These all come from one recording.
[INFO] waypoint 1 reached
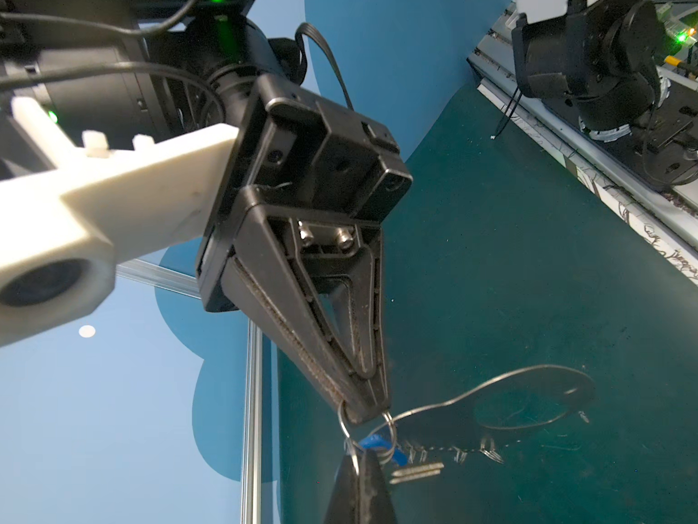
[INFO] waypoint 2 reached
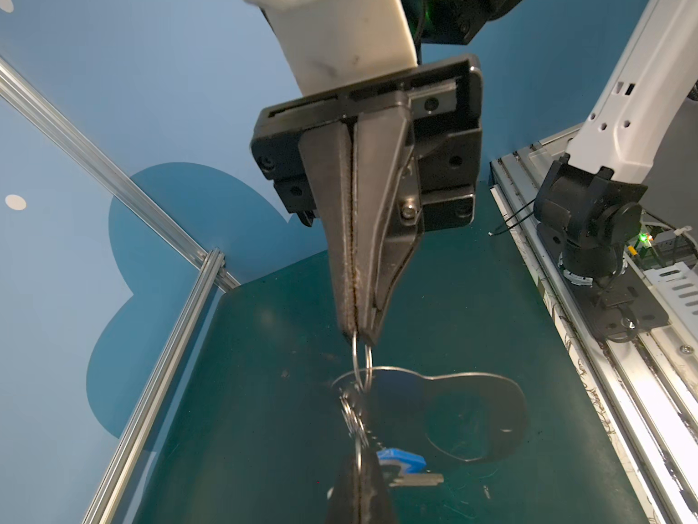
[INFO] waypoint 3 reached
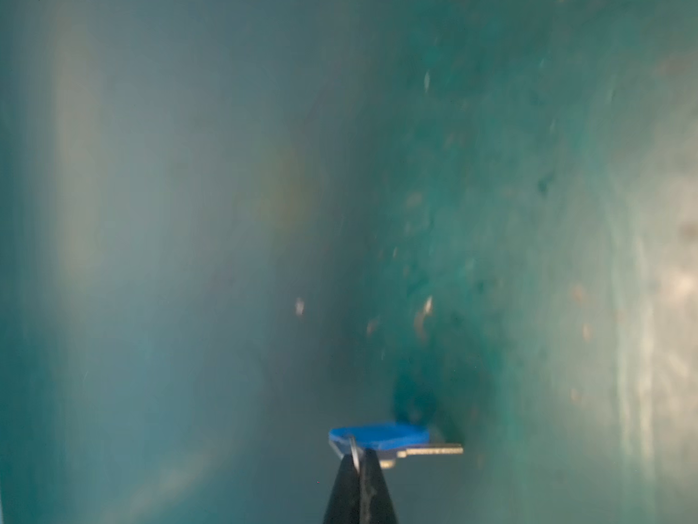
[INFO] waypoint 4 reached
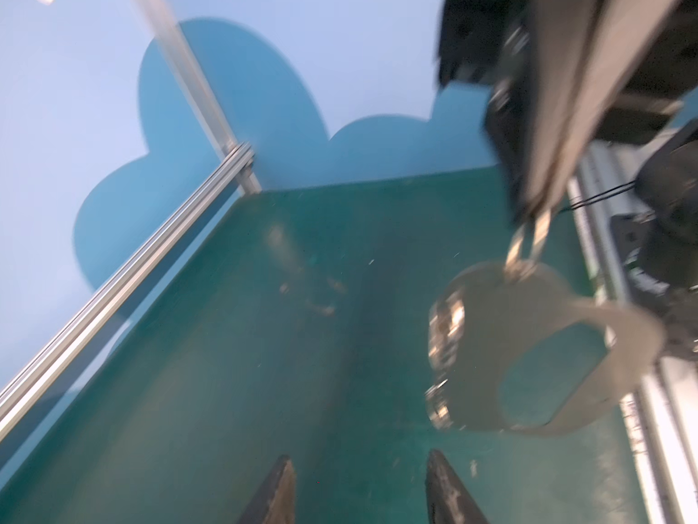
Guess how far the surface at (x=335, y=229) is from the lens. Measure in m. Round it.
0.57 meters.

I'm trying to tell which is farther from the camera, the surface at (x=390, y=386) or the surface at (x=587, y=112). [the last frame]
The surface at (x=390, y=386).

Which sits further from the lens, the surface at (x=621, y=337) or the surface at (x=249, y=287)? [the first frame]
The surface at (x=621, y=337).

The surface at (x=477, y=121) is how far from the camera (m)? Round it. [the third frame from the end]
0.13 meters.

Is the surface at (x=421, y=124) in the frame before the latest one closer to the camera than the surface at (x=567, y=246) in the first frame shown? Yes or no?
Yes.

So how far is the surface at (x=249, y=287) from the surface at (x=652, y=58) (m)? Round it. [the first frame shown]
0.35 meters.

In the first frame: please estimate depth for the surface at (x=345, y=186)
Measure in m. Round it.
0.13 meters.

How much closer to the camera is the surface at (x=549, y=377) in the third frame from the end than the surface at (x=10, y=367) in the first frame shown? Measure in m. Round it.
0.14 meters.

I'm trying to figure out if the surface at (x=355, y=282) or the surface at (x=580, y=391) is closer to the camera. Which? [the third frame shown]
The surface at (x=580, y=391).

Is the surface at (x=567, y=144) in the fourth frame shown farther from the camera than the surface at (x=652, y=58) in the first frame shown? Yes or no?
No.

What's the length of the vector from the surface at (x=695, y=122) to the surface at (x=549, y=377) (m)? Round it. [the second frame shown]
0.44 meters.

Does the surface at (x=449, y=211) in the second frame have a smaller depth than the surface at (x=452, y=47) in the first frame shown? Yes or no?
Yes.

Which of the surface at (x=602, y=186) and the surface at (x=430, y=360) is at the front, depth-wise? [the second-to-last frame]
The surface at (x=602, y=186).

